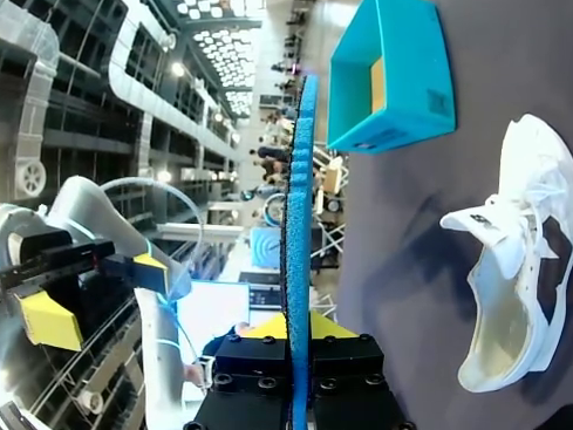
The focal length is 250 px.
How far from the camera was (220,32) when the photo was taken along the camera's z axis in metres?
5.733

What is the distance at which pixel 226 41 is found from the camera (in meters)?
5.970

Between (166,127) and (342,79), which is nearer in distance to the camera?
(342,79)

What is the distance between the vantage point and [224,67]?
656.2 cm

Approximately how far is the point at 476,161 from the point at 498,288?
212mm

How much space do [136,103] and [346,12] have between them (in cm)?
498.0

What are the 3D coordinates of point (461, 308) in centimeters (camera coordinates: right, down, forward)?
(27.1, 14.6, 29.5)

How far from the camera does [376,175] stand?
2.144ft

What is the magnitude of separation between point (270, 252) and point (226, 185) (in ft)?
15.922

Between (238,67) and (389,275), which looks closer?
(389,275)

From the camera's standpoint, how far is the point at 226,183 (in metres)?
7.485

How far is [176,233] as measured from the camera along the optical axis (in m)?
6.426

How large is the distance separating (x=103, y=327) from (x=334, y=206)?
556.4 cm

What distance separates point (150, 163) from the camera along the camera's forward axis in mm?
6132

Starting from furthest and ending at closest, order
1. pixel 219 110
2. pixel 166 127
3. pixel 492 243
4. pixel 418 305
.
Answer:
pixel 219 110 > pixel 166 127 > pixel 418 305 > pixel 492 243

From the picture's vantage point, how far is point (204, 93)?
6996 millimetres

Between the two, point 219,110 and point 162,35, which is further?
point 219,110

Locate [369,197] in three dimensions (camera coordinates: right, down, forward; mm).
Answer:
(245, -53, 701)

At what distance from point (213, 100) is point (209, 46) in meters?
1.849

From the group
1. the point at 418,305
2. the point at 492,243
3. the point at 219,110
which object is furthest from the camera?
the point at 219,110

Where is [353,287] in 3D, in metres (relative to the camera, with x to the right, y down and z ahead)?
(0.229, 0.251, 0.804)

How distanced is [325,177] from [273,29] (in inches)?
239.72

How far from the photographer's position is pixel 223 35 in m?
5.830
